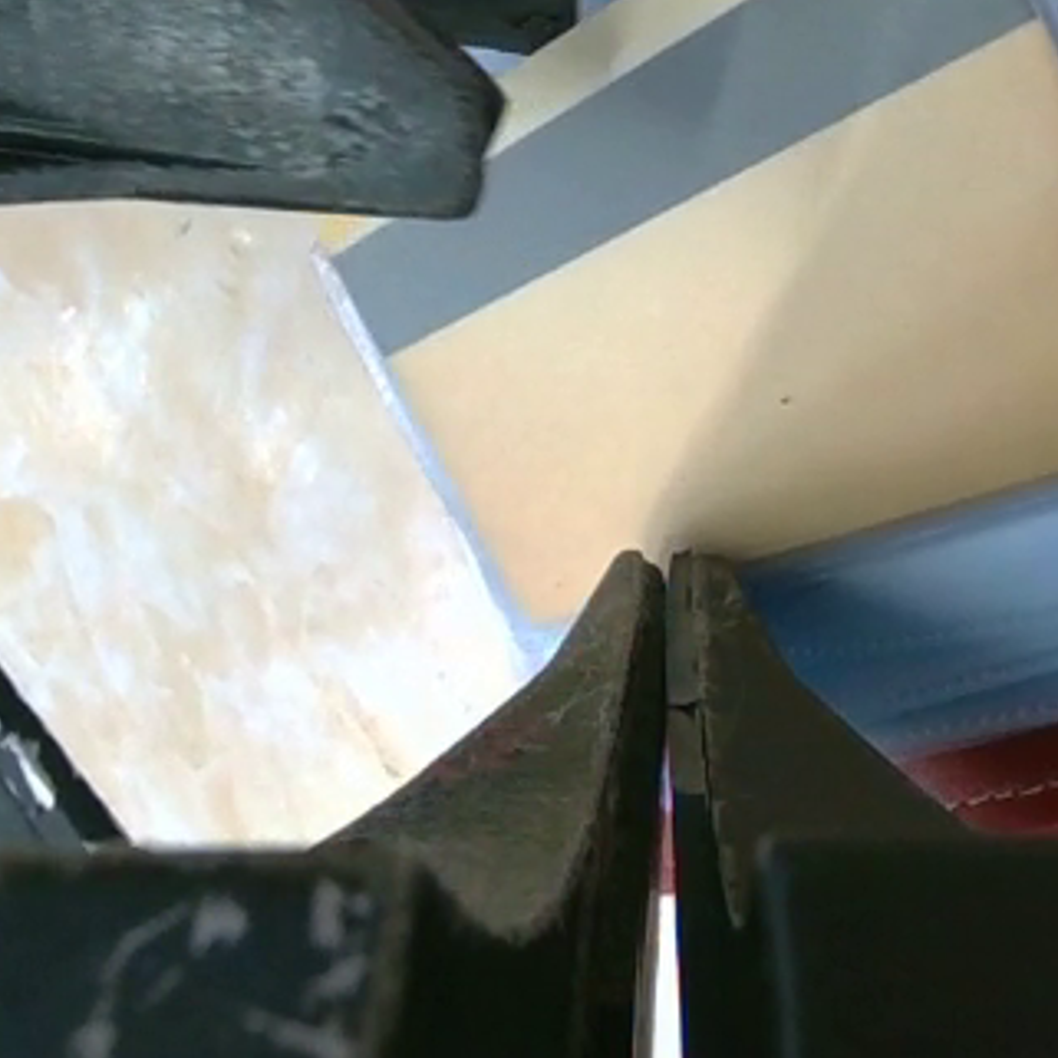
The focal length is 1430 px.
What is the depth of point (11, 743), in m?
0.262
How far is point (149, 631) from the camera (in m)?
0.230
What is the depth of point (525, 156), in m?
0.142
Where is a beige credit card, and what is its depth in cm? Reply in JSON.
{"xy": [789, 321], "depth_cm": 13.3}
